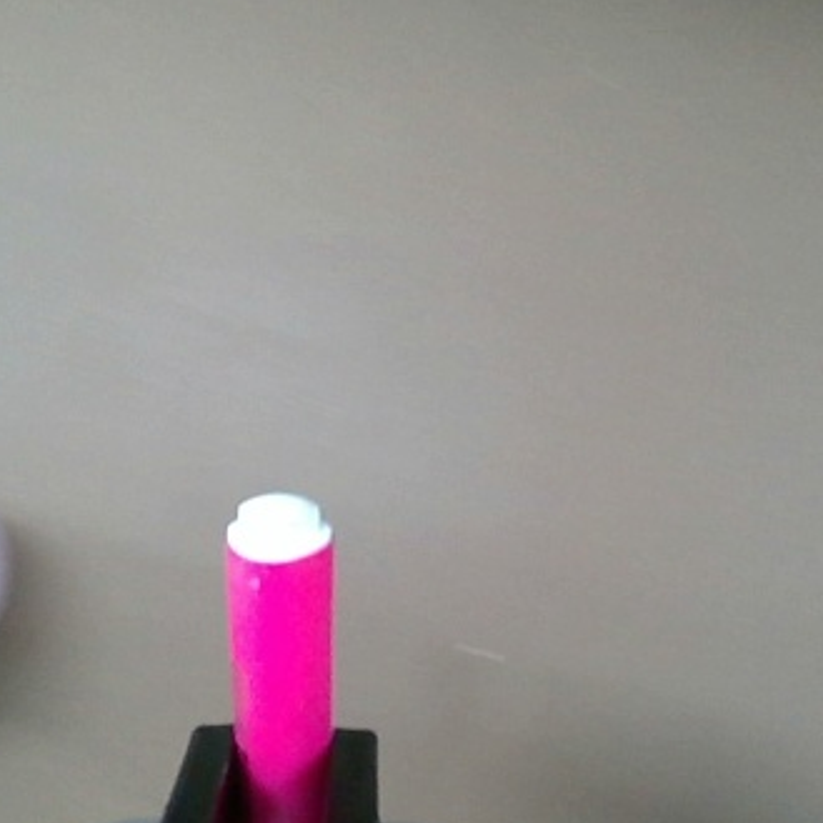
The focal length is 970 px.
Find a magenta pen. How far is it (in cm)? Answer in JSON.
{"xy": [283, 699], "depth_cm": 14.0}
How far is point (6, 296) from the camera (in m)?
0.391
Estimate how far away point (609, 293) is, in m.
0.356
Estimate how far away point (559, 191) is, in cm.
36.2
